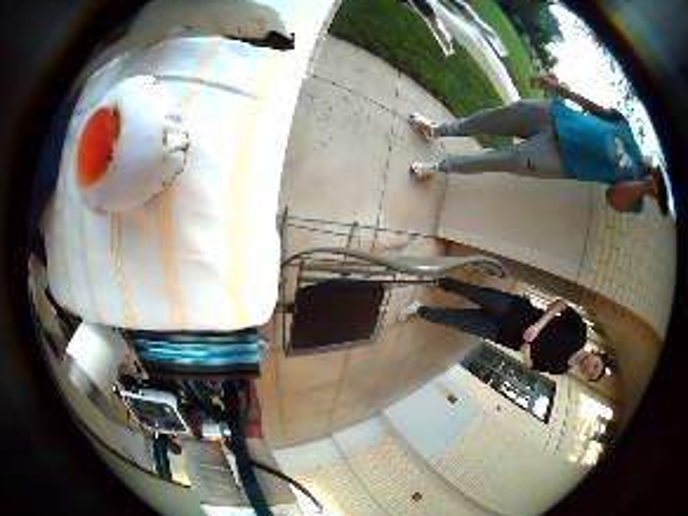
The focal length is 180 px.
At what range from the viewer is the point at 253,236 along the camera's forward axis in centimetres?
14.9

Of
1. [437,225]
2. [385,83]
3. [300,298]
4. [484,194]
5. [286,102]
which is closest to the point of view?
[286,102]

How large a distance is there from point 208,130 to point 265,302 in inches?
6.70

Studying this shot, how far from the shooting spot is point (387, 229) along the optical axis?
45.58 inches

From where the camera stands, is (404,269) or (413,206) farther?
(413,206)

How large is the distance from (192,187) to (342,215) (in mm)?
890

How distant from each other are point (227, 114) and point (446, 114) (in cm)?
182.6

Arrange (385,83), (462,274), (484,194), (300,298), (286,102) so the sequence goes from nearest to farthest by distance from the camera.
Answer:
1. (286,102)
2. (300,298)
3. (385,83)
4. (484,194)
5. (462,274)

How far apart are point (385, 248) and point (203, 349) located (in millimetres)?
1125

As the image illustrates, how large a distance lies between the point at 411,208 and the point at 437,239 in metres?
0.48

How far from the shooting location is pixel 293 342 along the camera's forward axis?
0.56m

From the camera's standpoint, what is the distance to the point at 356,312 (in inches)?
25.26

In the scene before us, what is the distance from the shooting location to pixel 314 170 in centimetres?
82.5

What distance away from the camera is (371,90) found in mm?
790

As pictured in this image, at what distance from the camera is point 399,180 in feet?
3.56

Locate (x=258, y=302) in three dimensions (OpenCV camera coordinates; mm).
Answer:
(-87, 47, 169)

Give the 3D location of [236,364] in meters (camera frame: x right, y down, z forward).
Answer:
(-0.180, 0.182, 0.246)

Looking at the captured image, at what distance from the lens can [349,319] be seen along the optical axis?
636 millimetres

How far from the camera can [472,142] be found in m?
1.39

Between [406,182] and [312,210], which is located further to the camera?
[406,182]

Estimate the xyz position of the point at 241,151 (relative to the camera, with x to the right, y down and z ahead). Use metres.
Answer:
(-0.088, -0.088, 0.121)

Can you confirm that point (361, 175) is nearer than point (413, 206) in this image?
Yes

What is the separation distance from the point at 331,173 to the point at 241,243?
2.760 feet
